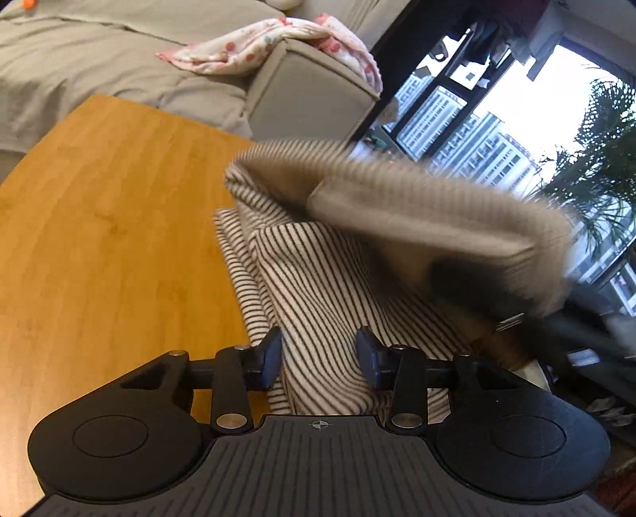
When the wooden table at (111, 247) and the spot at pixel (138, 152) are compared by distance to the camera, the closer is the wooden table at (111, 247).
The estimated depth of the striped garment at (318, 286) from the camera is 16.1cm.
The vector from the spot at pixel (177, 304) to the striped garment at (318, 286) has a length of 8.6cm.
